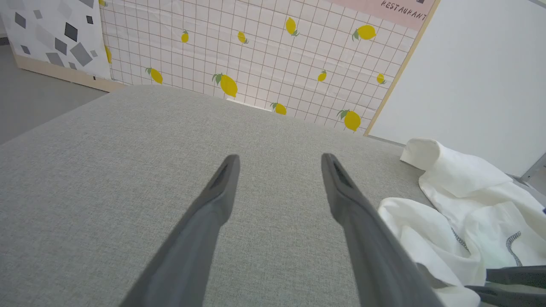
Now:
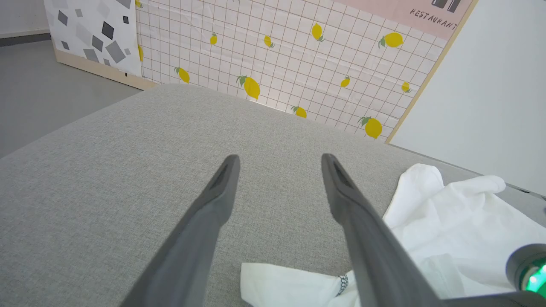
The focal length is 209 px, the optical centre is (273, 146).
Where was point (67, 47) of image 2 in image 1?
[28, 52]
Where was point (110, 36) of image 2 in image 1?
[74, 38]
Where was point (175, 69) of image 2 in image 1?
[147, 69]
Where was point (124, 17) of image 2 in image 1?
[88, 17]
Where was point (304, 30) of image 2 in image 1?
[278, 24]
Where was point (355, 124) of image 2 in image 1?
[335, 117]
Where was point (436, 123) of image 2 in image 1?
[412, 113]
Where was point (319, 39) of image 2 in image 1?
[294, 33]
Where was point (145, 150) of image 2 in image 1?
[103, 157]
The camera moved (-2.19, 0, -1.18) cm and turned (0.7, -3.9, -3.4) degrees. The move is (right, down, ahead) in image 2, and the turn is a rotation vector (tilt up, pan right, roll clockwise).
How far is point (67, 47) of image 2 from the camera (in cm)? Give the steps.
In image 1: (28, 52)
Lens distortion: too large to triangulate
Estimated depth ≈ 105.9 cm
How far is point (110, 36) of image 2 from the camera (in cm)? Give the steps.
In image 1: (74, 38)
Lens distortion: too large to triangulate
Estimated depth ≈ 97.9 cm
